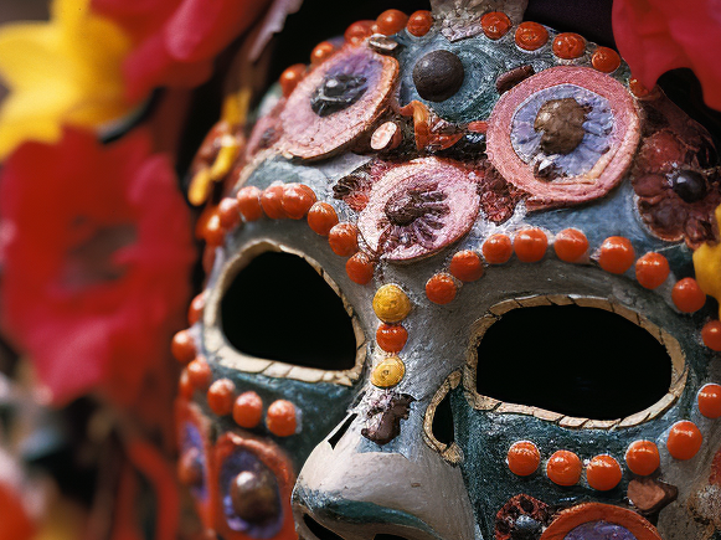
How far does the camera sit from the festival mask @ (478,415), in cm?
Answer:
Roughly 46.5 cm
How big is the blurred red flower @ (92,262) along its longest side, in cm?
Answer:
Roughly 8.3 cm
